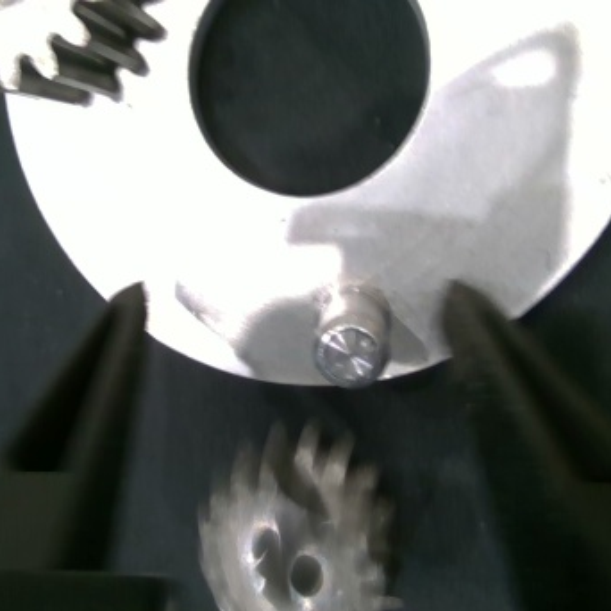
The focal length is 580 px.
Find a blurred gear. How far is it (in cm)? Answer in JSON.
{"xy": [302, 535], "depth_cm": 13.2}
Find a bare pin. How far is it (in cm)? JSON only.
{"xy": [351, 340], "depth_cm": 11.1}
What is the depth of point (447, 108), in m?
0.113
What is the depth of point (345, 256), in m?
0.123
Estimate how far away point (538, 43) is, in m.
0.107
